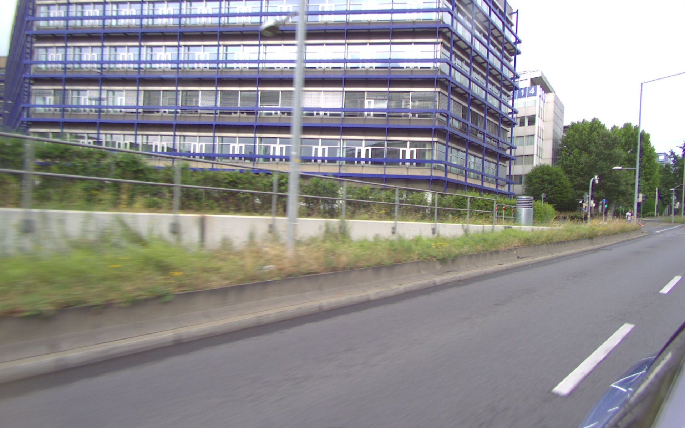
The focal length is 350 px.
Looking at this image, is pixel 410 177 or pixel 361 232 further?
pixel 410 177

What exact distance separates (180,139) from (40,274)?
29.6 m

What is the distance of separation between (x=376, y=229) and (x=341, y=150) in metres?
19.8

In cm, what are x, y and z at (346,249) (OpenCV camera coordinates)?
(19, 78, 719)

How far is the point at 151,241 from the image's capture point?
5349 millimetres

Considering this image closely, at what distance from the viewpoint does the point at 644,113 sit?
27.4 m

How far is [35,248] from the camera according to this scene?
4.92 m

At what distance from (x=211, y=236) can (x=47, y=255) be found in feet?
8.22

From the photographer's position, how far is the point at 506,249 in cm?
1068

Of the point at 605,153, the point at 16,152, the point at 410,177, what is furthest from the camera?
the point at 605,153

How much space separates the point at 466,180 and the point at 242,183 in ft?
74.1

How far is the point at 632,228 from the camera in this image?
2348 cm

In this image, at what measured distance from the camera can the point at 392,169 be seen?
2843 cm

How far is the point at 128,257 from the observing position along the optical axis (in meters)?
5.05

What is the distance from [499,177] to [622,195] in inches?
1232

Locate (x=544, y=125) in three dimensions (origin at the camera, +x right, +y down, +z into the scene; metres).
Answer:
(36.47, -14.39, 62.58)

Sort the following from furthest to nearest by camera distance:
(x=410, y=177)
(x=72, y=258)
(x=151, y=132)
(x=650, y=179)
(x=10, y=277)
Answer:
(x=650, y=179) > (x=151, y=132) > (x=410, y=177) > (x=72, y=258) > (x=10, y=277)

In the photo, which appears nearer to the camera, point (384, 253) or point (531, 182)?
point (384, 253)

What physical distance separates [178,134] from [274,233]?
27290mm

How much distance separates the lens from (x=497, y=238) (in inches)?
458

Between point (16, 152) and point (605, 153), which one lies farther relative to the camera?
point (605, 153)

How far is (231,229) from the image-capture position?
7.11 m

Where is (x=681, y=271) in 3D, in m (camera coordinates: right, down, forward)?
(8.96, 1.56, 9.22)
